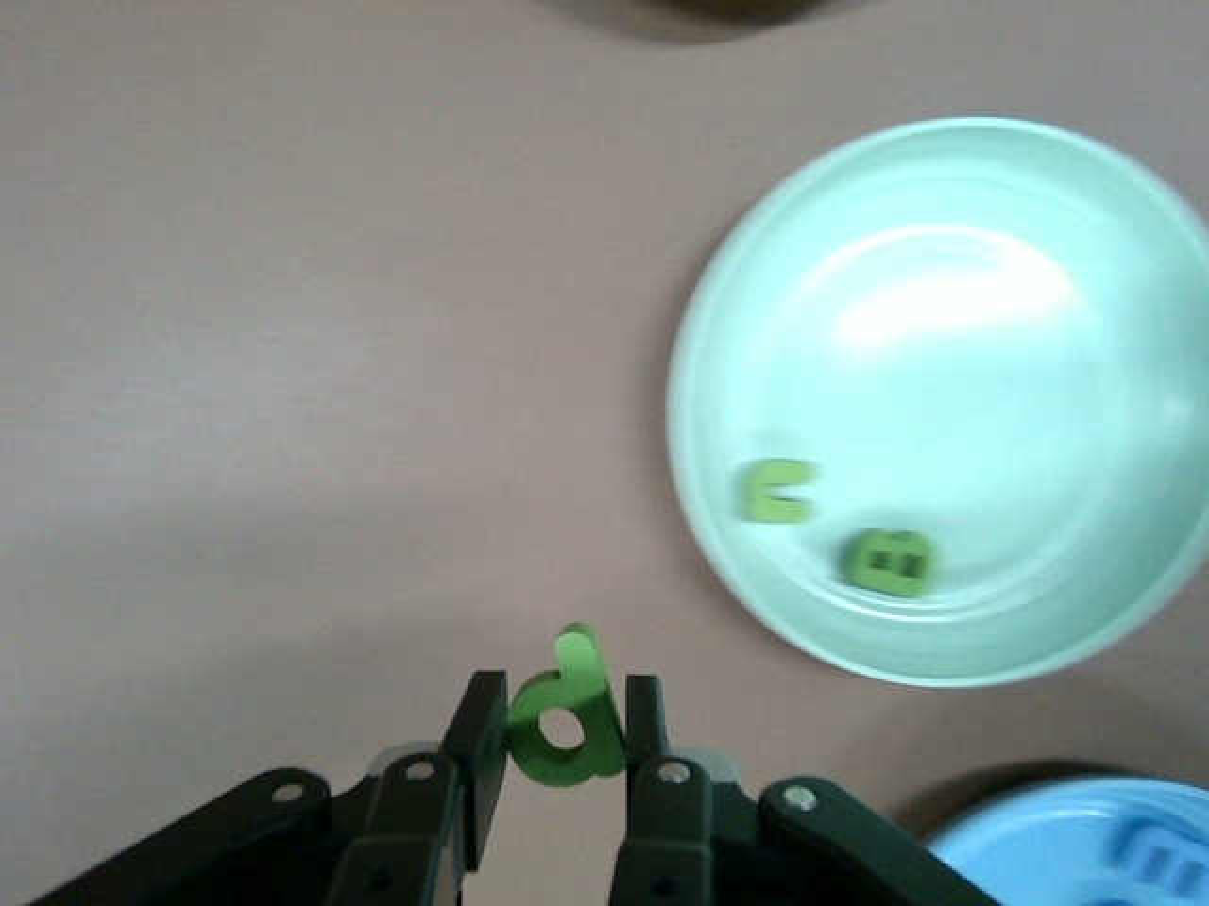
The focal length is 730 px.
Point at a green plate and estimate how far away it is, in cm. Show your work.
Pixel: (937, 385)
Edge pixels: (938, 121), (938, 684)
Apparent span = 684 − 121 = 563 px
Physical span ≈ 19.7 cm
Distance = focal length × physical span ÷ apparent span = 730 × 19.7 ÷ 563 = 25.5 cm
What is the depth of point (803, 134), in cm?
27.1
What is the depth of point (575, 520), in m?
0.29
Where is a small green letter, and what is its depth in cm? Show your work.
Pixel: (883, 561)
Edge pixels: (845, 554), (930, 568)
Apparent span = √((930 − 845)² + (568 − 554)²) = 86 px
Physical span ≈ 3.2 cm
Distance = focal length × physical span ÷ apparent span = 730 × 3.2 ÷ 86 = 27.2 cm
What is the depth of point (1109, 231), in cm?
25.8
